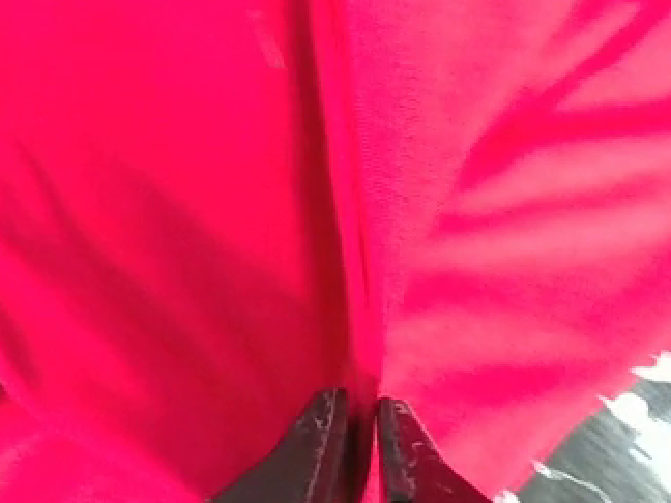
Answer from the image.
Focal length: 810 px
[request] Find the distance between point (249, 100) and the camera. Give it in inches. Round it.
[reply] 6in
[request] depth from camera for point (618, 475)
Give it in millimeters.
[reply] 205mm
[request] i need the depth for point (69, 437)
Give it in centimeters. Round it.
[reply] 16cm
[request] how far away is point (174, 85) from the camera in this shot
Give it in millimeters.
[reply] 154mm
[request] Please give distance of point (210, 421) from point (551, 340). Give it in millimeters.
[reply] 78mm
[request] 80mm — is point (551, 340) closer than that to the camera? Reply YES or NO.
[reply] NO
